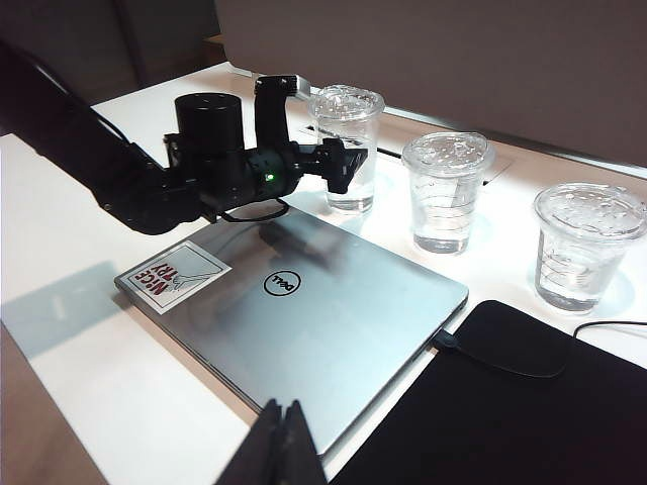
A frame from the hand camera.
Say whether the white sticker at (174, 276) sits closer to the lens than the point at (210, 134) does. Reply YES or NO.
NO.
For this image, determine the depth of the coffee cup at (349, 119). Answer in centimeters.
54.5 cm.
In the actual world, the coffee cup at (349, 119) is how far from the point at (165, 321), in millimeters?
305 mm.
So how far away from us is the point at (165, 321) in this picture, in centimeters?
46.9 cm.
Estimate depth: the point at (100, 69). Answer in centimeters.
242.7 cm.
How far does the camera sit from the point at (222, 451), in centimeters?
36.9 cm.
